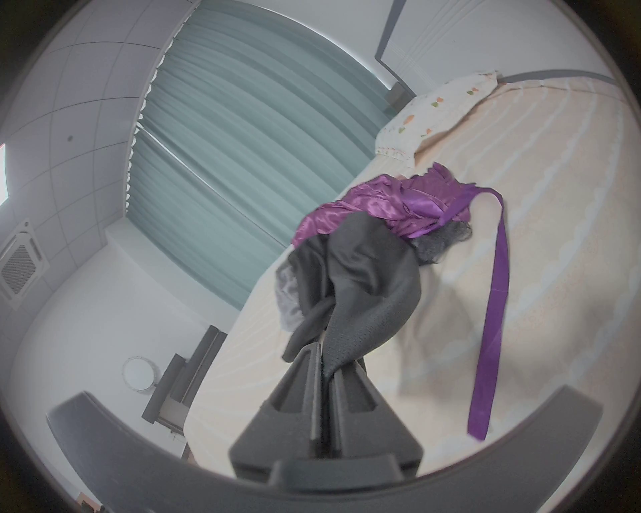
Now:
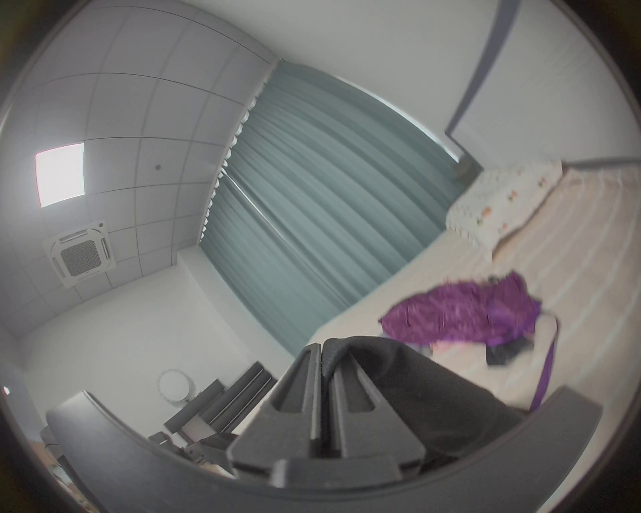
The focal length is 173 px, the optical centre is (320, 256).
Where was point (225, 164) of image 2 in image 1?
[141, 117]
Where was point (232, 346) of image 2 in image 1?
[183, 316]
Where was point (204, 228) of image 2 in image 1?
[128, 196]
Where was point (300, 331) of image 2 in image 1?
[243, 284]
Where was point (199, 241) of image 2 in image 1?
[125, 212]
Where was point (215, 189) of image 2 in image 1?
[133, 148]
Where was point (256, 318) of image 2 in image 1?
[200, 280]
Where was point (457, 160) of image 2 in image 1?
[389, 88]
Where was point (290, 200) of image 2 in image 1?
[211, 143]
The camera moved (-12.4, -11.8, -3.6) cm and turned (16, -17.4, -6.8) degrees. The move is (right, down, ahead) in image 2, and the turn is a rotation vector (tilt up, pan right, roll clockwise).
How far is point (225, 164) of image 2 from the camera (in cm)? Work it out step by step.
In image 1: (141, 117)
Lens distortion: too large to triangulate
Depth ≈ 209.2 cm
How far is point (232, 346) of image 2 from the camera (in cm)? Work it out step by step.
In image 1: (183, 316)
Lens distortion: too large to triangulate
Depth ≈ 249.2 cm
